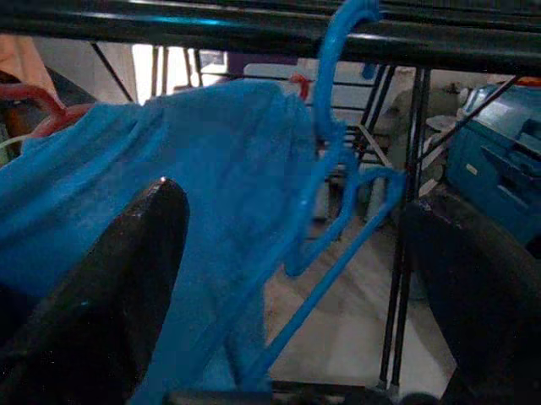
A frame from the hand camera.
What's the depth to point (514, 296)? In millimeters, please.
62
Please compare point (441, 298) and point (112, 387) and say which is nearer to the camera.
point (112, 387)
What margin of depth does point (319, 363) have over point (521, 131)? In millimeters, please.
132
